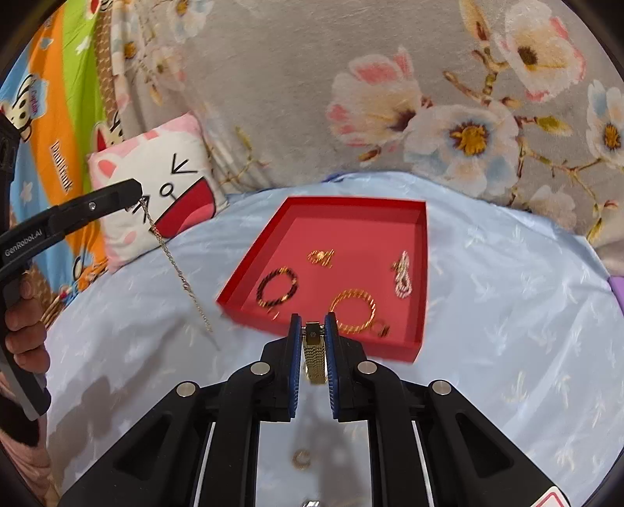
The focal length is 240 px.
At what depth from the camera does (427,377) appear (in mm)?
216

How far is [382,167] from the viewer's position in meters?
0.438

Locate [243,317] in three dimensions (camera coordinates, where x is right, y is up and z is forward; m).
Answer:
(-0.085, -0.067, 0.281)

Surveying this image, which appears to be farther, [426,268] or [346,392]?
[426,268]

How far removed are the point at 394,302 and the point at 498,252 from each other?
0.195 m

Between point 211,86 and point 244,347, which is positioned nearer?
point 244,347

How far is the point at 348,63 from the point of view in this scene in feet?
0.954

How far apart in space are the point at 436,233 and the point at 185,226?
0.545 m

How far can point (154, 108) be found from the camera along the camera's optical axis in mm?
508

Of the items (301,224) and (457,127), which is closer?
(457,127)

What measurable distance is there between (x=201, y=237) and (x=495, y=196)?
2.046 feet

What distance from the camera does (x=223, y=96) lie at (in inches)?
16.83

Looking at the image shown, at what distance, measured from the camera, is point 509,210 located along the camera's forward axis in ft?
1.105

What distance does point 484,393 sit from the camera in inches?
7.07

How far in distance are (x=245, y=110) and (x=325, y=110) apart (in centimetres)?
18.7

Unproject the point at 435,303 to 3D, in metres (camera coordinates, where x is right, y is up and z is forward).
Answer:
(0.159, -0.054, 0.284)

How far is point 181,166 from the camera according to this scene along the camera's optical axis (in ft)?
1.644

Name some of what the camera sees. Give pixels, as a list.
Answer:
- gold mesh watch band (313, 357)
- dark beaded bracelet (277, 286)
- small gold hoop earring (301, 458)
- gold bangle (353, 309)
